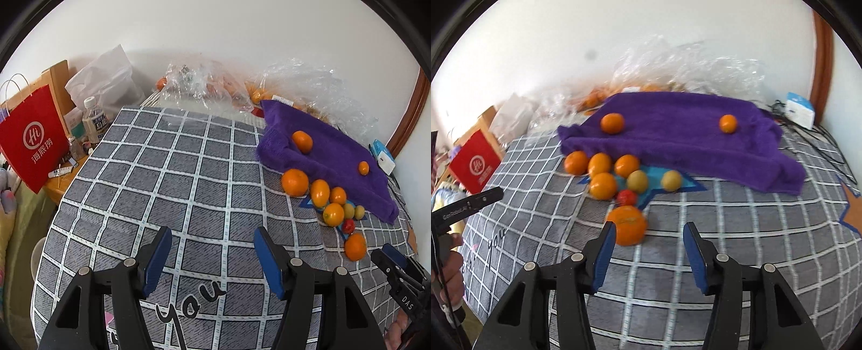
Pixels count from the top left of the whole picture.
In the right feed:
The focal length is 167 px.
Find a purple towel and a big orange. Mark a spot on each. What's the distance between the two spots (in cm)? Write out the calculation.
Purple towel: pixel (686, 140), depth ≈ 26.0 cm
Big orange: pixel (629, 224), depth ≈ 15.1 cm
Gap in the image plane ≈ 13.5 cm
Depth gap = 26.0 − 15.1 = 10.9 cm
Total distance = √(gap in the image plane² + depth gap²) = √(13.5² + 10.9²) = 17.4 cm
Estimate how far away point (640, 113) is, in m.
0.339
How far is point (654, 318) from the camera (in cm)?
10.8
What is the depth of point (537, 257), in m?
0.153
